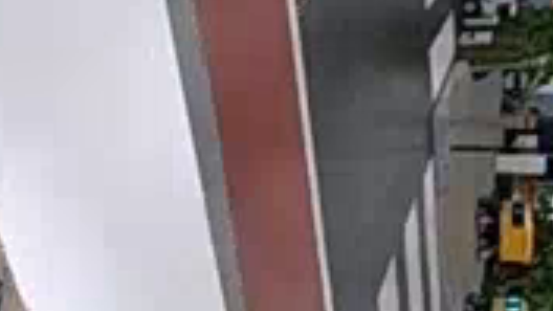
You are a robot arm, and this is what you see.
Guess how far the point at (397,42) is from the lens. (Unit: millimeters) around 5063 mm
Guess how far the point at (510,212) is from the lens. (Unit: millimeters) around 9070 mm
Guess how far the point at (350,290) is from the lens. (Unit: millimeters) around 3902 mm
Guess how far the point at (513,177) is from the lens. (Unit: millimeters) around 11160 mm
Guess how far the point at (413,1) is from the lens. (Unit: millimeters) around 5578 mm
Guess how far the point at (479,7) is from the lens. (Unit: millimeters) around 8959 mm
